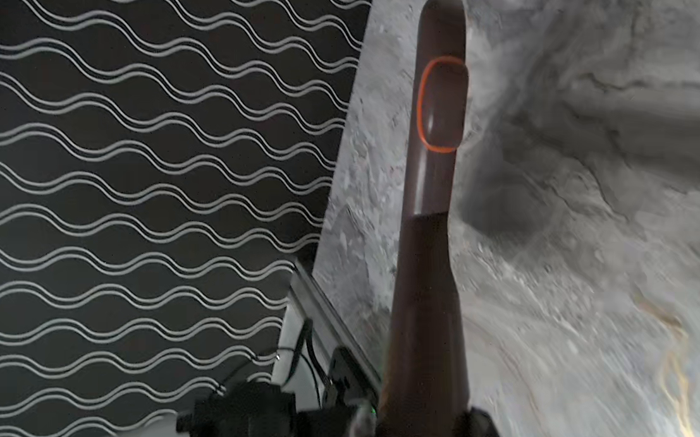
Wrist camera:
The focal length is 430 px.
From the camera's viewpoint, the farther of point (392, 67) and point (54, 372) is point (54, 372).
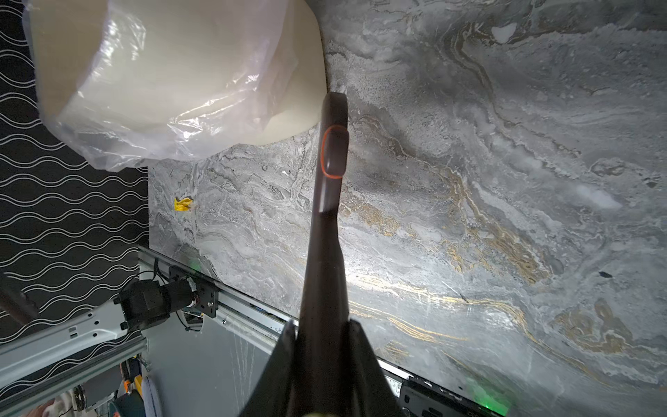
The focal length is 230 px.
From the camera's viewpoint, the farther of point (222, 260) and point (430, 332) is point (222, 260).
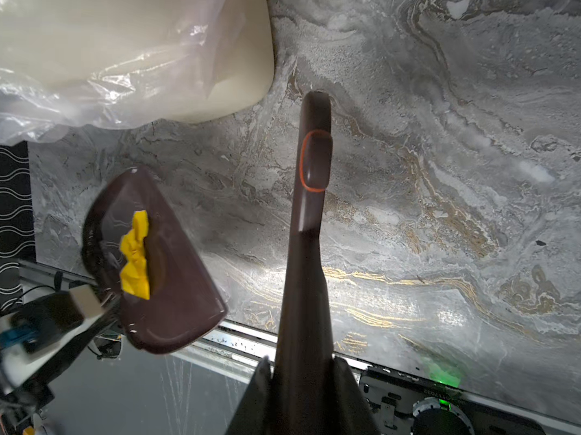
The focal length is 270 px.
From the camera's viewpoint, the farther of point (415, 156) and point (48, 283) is point (48, 283).
